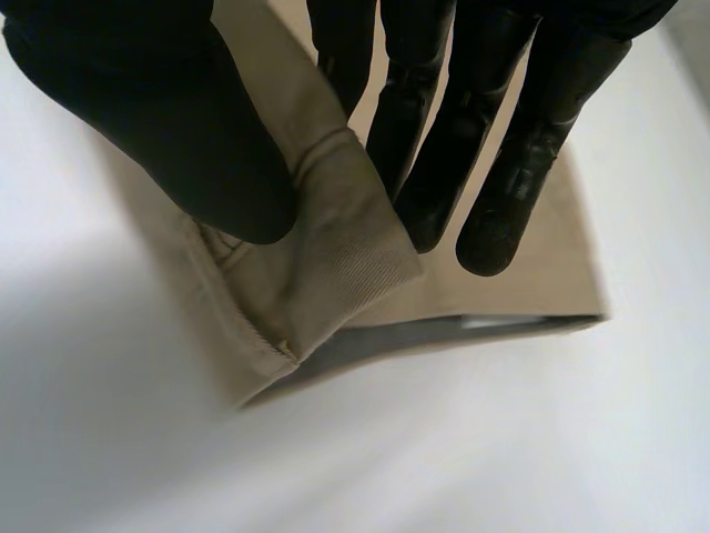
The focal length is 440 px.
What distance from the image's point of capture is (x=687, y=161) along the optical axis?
20.91 inches

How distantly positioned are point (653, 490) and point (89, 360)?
1.210 ft

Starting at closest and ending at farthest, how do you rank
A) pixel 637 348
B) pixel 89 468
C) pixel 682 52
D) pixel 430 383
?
1. pixel 89 468
2. pixel 430 383
3. pixel 637 348
4. pixel 682 52

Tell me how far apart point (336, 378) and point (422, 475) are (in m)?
0.069

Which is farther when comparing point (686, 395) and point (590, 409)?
point (686, 395)

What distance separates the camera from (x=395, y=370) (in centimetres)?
23.5

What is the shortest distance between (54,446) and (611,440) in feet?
1.081

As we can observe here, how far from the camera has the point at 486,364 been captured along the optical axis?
268mm

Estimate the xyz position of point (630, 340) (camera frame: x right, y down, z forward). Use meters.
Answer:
(0.226, 0.063, 0.351)

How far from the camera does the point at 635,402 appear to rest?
32.8cm

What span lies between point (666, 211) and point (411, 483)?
420mm

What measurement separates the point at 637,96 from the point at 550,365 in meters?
0.406

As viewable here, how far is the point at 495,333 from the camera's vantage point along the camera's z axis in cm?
27.9

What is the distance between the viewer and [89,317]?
170mm

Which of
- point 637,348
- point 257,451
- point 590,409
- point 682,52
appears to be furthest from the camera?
point 682,52

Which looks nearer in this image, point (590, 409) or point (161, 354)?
point (161, 354)

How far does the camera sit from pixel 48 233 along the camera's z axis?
16.9cm

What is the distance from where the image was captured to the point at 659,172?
18.89 inches

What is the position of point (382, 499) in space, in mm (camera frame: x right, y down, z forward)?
(15, 114, 210)

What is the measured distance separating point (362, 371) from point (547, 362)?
146 millimetres

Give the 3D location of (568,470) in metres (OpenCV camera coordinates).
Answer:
(0.138, 0.131, 0.274)

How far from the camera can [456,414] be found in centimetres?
24.5
